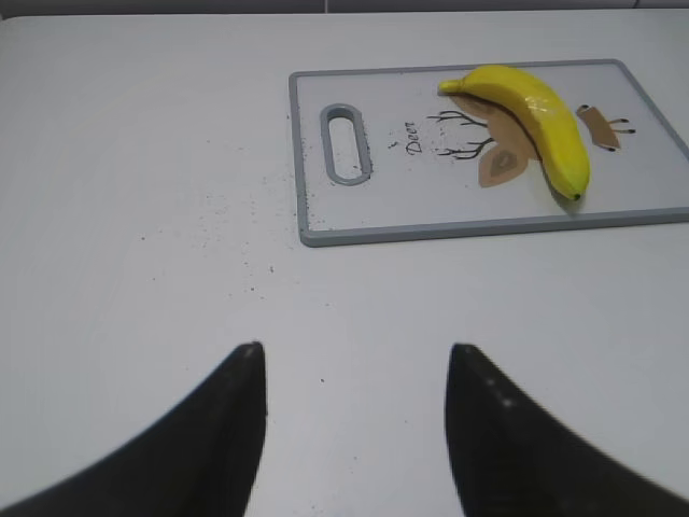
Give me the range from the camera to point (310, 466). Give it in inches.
12.4 in
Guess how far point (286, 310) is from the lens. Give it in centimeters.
38.3 cm
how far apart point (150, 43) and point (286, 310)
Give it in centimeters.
39.1 cm
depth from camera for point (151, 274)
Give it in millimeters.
403 mm
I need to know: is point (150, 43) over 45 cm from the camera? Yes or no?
Yes
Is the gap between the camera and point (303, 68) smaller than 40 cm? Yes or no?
No
